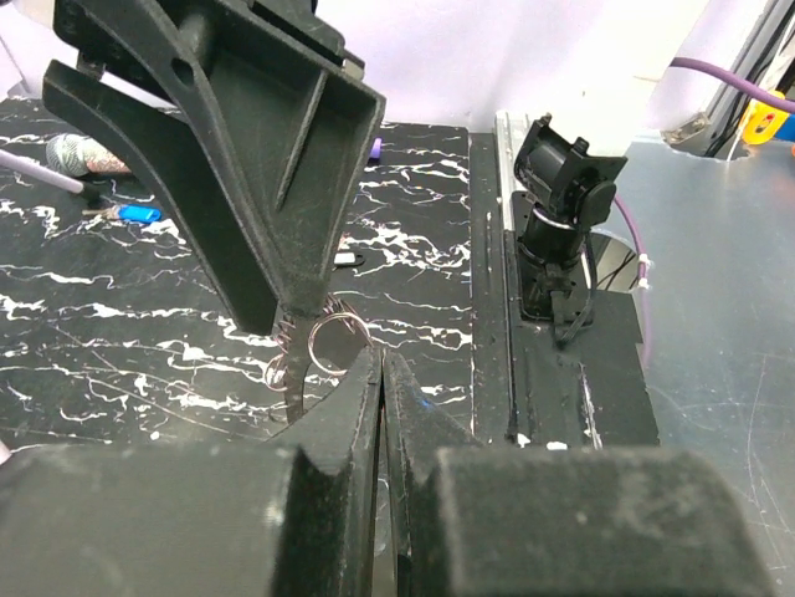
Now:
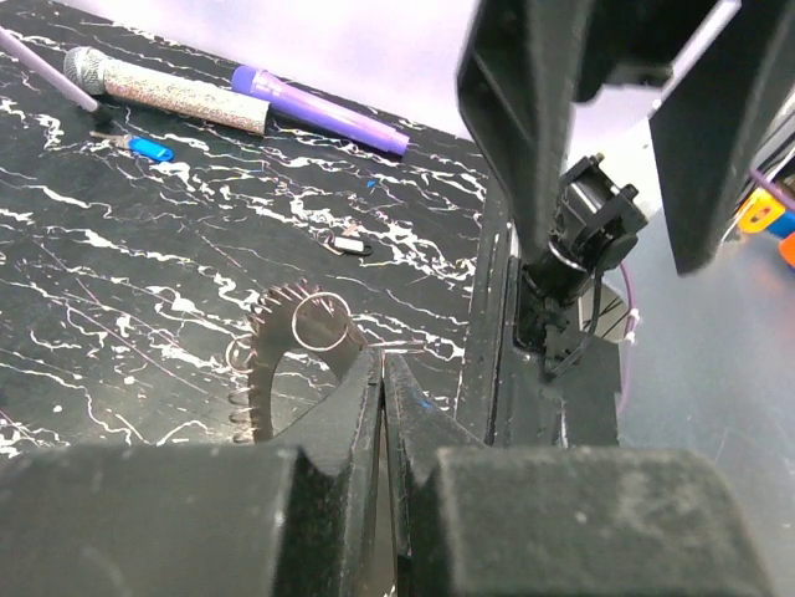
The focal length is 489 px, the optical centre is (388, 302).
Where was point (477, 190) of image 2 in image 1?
[460, 173]
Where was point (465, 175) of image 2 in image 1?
[445, 162]
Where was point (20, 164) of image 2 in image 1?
[26, 257]
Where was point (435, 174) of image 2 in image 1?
[414, 168]
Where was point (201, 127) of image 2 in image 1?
hidden
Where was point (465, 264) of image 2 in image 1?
[459, 250]
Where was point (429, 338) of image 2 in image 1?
[434, 332]
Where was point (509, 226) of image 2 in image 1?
[500, 201]
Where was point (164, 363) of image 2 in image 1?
[184, 413]
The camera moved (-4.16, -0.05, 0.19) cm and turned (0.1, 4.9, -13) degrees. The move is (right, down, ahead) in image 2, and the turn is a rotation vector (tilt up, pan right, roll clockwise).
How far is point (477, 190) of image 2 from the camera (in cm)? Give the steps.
Match in image 1: (460, 173)
Lens distortion: small
Without the rotation = (460, 173) rotated by (-0.1, -4.9, 13) degrees = (445, 190)
Disparity in x = 445 - 477 = -32 px
Pixels from centre = 445 - 388 = 57 px
Depth = (focal length * move right - pixels from centre * move ahead) / disparity = (489 * (-4.16) - 57 * 0.19) / (-32) = (-2034.24 - 10.83) / (-32) = -2045.07 / (-32) = 63.9 cm
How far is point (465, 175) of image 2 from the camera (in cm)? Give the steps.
Match in image 1: (445, 162)
Lens distortion: small
Without the rotation = (445, 162) rotated by (-0.1, -4.9, 13) degrees = (433, 176)
Disparity in x = 433 - 465 = -32 px
Pixels from centre = 433 - 388 = 45 px
Depth = (focal length * move right - pixels from centre * move ahead) / disparity = (489 * (-4.16) - 45 * 0.19) / (-32) = (-2034.24 - 8.55) / (-32) = -2042.79 / (-32) = 63.8 cm
